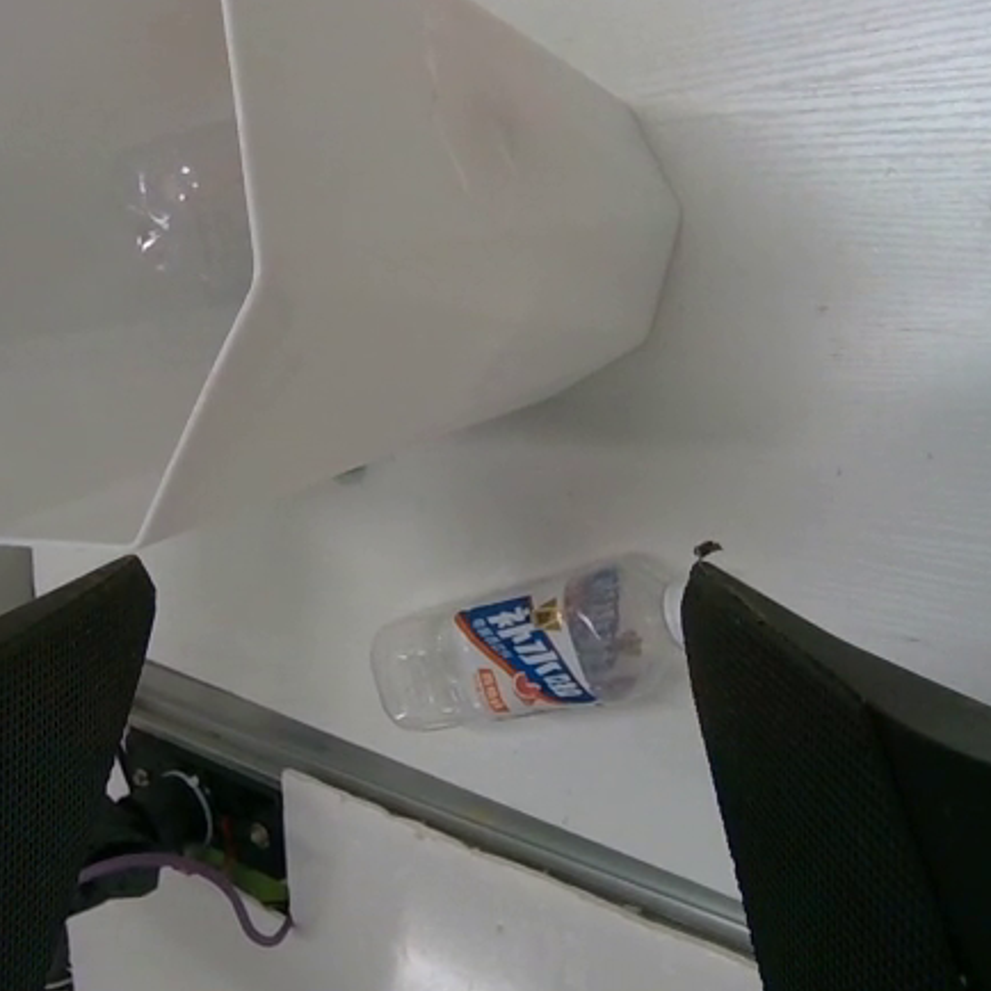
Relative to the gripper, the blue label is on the right.
